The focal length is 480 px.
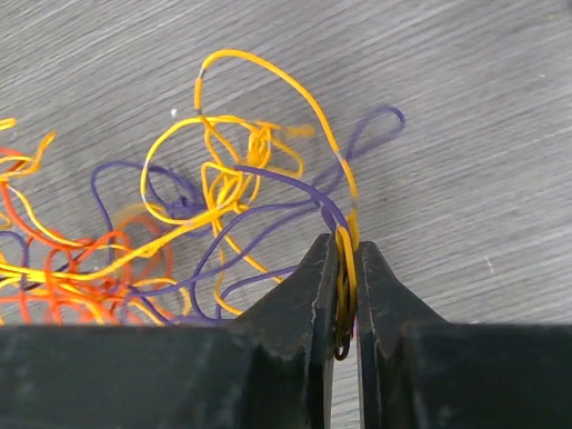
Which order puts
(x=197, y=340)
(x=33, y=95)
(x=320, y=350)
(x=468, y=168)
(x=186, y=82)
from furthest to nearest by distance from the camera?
(x=33, y=95), (x=186, y=82), (x=468, y=168), (x=320, y=350), (x=197, y=340)

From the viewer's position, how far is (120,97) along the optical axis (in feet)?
0.808

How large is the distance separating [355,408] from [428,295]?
66 millimetres

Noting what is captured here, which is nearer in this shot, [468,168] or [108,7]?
[468,168]

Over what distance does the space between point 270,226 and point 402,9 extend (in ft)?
0.370

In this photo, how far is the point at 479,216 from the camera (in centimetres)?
19.5

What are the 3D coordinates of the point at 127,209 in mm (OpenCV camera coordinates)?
(-78, -3, 253)

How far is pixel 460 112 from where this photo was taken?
0.631 ft

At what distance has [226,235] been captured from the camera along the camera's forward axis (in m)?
0.235

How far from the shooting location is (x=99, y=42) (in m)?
0.246

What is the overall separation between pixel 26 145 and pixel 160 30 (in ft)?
0.318

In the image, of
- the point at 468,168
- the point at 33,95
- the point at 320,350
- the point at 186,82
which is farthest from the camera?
the point at 33,95

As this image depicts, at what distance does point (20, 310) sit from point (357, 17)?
0.774 ft

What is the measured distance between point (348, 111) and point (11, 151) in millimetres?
180

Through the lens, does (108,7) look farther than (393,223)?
Yes

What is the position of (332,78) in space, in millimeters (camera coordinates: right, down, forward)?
(21, -60, 209)

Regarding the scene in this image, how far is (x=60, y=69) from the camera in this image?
25.6 centimetres

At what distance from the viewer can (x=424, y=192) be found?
20.2cm

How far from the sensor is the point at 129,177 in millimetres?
251

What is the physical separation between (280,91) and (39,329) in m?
0.192

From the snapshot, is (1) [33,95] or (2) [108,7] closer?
(2) [108,7]

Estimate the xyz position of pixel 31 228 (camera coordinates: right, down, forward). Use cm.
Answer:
(-13.3, 0.7, 27.5)

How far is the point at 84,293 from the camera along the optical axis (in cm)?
25.4
